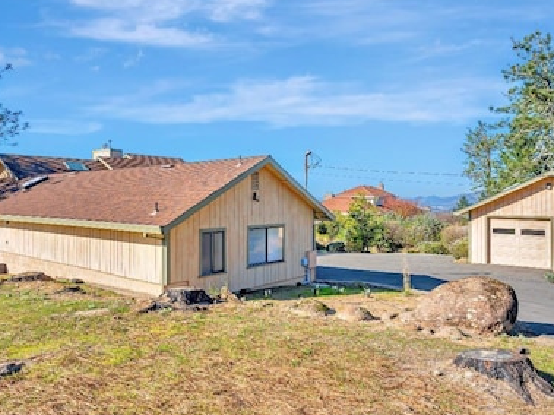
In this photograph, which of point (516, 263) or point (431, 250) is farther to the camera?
point (431, 250)

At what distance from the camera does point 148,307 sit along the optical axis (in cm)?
1116

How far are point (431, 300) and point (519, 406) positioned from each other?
467cm

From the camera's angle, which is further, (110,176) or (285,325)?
(110,176)

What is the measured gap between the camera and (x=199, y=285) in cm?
1389

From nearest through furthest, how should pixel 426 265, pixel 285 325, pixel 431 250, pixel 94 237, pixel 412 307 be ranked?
pixel 285 325
pixel 412 307
pixel 94 237
pixel 426 265
pixel 431 250

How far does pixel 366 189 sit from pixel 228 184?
5631cm

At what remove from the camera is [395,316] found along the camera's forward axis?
11.2 metres

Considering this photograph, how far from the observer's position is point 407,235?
1251 inches

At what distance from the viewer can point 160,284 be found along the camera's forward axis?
42.8ft

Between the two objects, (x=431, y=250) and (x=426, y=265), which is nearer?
(x=426, y=265)

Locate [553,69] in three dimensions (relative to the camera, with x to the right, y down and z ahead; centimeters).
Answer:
(1819, -910, 3241)

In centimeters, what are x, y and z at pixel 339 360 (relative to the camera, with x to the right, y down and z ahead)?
(100, 247, 766)

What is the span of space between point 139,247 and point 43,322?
403cm

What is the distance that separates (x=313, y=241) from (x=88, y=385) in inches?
503

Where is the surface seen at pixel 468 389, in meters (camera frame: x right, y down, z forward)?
(2.56, 2.45, 6.46)

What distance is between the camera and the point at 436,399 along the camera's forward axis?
240 inches

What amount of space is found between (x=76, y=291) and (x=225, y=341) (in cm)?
754

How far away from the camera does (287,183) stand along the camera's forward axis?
16585mm

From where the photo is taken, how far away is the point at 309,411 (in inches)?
224

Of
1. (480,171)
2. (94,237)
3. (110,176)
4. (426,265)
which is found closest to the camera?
(94,237)

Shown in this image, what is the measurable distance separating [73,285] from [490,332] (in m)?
12.1

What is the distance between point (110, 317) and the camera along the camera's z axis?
34.1 feet
